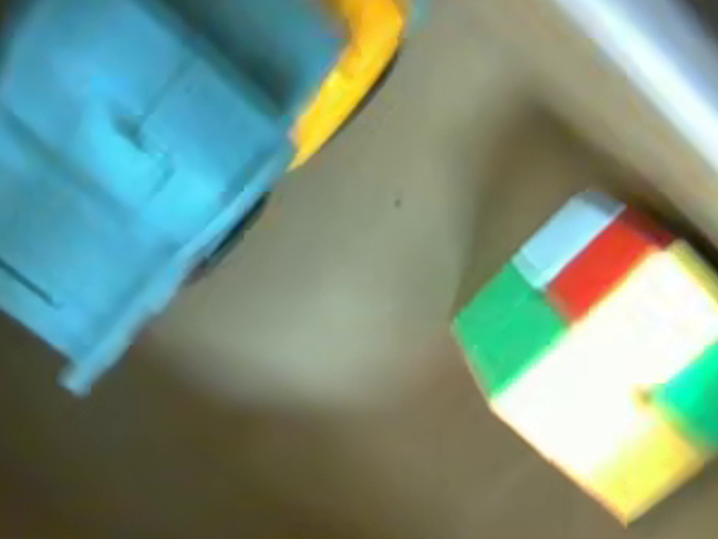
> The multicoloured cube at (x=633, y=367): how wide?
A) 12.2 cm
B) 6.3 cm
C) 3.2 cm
B
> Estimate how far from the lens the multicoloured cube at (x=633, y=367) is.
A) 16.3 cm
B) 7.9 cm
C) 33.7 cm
A
